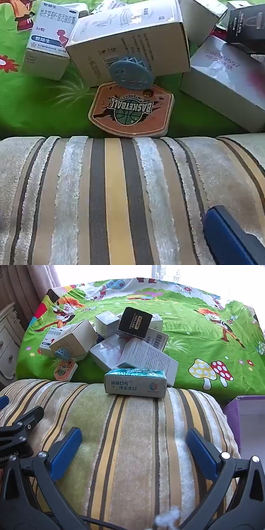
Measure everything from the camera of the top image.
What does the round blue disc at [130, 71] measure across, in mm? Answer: Probably around 36 mm.
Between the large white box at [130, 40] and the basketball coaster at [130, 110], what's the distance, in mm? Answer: The distance is about 56 mm.
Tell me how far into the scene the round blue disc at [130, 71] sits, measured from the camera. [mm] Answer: Depth: 184 mm.
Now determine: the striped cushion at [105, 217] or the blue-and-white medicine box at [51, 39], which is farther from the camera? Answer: The blue-and-white medicine box lies farther out.
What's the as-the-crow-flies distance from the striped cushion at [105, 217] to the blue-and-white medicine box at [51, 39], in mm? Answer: Estimated: 162 mm.
